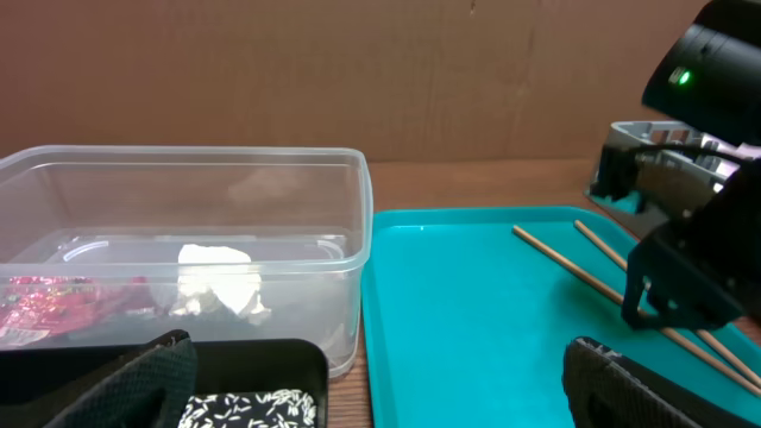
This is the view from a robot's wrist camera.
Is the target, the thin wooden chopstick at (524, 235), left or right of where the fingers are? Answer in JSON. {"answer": "right"}
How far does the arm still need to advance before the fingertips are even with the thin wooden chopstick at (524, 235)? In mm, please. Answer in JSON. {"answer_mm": 305}
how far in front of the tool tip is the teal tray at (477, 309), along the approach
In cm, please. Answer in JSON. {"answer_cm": 19.8}
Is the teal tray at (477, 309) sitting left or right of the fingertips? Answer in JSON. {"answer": "right"}
